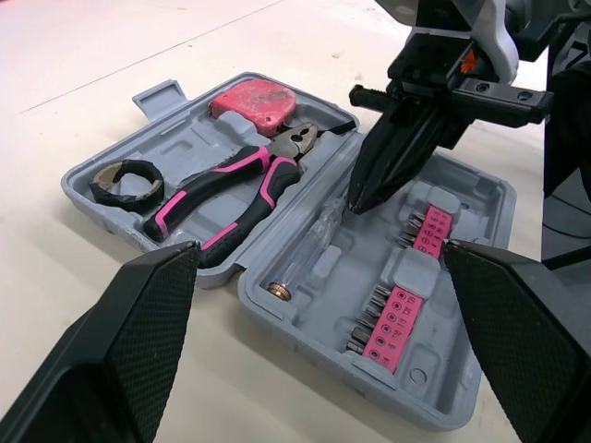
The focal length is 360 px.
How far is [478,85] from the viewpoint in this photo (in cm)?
18.0

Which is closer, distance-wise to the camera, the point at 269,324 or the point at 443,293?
the point at 269,324

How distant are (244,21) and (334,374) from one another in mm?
465

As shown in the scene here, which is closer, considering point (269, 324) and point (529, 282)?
point (529, 282)

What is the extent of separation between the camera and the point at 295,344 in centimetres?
16.8

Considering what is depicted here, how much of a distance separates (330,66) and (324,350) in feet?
1.13

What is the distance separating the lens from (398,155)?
0.19 m

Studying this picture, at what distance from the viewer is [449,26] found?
181 millimetres

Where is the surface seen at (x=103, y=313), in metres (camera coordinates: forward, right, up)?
(0.063, -0.033, -0.017)

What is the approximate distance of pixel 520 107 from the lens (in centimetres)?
16.6

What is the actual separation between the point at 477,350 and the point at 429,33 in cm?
17.4

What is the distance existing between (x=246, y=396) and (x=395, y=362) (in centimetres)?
7.0

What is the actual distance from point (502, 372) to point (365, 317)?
0.12 metres

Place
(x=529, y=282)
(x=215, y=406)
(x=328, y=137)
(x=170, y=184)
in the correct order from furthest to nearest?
1. (x=328, y=137)
2. (x=170, y=184)
3. (x=215, y=406)
4. (x=529, y=282)

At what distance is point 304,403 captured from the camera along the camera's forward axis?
6.39 inches

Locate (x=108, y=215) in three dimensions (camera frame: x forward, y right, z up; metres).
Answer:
(0.201, -0.102, 0.002)

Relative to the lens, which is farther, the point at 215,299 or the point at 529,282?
the point at 215,299

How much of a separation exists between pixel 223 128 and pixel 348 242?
13.6 centimetres

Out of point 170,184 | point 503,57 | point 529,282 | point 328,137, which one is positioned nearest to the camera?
point 529,282

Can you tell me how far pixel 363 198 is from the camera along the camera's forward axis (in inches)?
7.74

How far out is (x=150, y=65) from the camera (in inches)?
14.63

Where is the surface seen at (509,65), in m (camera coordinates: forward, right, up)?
(0.189, 0.115, 0.081)

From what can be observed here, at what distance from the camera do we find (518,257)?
0.08m
